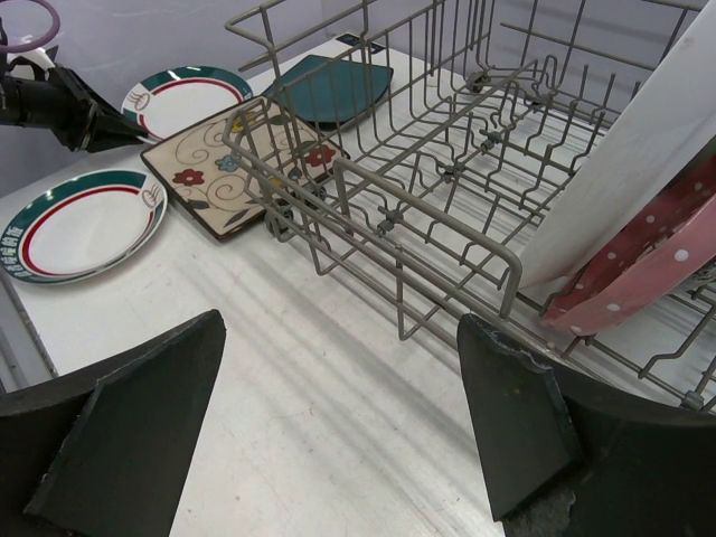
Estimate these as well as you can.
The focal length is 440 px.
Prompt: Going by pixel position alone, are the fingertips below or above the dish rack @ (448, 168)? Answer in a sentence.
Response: The fingertips appear below the dish rack @ (448, 168) in the image.

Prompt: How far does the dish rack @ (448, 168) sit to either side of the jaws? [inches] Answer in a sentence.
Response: The horizontal offset in the image from the tool tip to the dish rack @ (448, 168) is 4.4in to the right.

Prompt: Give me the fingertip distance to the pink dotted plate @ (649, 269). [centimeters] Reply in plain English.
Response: Straight-line range from the fingertips to the pink dotted plate @ (649, 269): 20.0cm.

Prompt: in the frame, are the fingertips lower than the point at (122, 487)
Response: No.

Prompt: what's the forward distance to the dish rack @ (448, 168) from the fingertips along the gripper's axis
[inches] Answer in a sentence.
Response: Measured along the approach axis, the fingertips are short of the dish rack @ (448, 168) by 14.0in.

